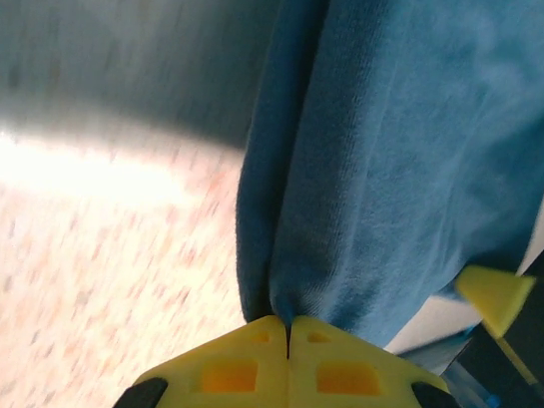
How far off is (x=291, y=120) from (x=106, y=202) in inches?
2.43

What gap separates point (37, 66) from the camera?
0.286 feet

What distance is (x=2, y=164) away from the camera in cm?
9.5

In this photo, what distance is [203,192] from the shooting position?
13.6 centimetres

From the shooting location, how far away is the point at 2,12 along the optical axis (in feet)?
0.257

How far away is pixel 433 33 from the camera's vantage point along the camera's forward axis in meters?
0.142

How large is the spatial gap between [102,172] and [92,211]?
14 mm

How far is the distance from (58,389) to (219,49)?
0.143 m

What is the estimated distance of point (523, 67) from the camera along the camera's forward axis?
0.605 feet

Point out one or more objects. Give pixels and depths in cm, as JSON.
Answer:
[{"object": "cloth", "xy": [413, 136], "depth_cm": 15.5}]

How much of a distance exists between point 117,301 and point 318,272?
8.4 cm

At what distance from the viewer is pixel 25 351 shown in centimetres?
13.4

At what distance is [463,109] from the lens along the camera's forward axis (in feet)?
0.564

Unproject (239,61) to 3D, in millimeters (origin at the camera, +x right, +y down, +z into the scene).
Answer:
(-10, -42, 114)

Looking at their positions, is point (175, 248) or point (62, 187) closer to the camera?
point (62, 187)

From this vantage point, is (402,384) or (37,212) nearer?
(402,384)

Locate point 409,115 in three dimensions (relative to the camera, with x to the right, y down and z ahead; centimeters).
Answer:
(5.4, -3.5, 15.0)

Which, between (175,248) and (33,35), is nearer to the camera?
(33,35)
